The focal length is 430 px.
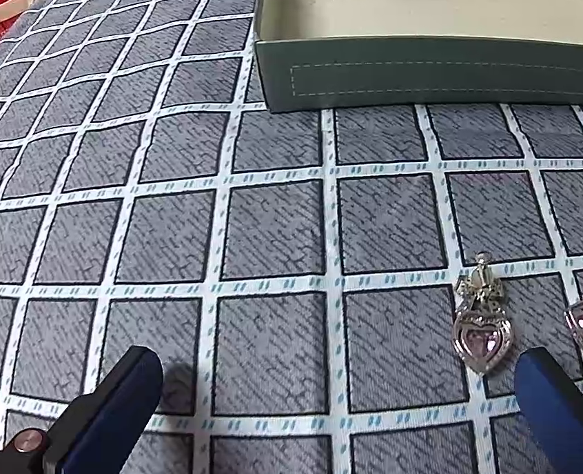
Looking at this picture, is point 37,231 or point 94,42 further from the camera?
point 94,42

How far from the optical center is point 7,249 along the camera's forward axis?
15.4cm

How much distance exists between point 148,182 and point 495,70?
147mm

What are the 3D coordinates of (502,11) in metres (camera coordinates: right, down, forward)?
(0.121, -0.134, 0.203)

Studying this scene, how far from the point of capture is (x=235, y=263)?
0.456 feet

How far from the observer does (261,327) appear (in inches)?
4.94

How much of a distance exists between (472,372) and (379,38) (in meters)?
0.117

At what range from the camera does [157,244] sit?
0.146m

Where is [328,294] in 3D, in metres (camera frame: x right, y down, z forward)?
(0.011, 0.017, 0.128)

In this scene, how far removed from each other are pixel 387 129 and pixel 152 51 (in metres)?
0.143

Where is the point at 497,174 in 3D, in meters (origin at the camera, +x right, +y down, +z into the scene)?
(0.076, -0.023, 0.144)

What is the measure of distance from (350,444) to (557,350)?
69 mm

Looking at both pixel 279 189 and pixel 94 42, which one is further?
pixel 94 42

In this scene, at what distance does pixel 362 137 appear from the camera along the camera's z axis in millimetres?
159

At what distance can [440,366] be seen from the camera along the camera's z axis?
0.369 ft

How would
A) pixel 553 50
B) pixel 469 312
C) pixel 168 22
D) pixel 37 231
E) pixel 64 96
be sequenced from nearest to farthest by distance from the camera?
pixel 469 312, pixel 553 50, pixel 37 231, pixel 64 96, pixel 168 22

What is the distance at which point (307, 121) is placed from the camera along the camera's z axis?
0.170 m

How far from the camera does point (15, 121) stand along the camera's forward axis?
0.204m

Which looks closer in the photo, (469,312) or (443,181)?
(469,312)

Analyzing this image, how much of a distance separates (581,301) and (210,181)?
0.449 ft

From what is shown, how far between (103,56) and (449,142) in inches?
7.97

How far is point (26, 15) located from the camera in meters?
0.287

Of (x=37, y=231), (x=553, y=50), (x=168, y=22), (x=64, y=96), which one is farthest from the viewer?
(x=168, y=22)
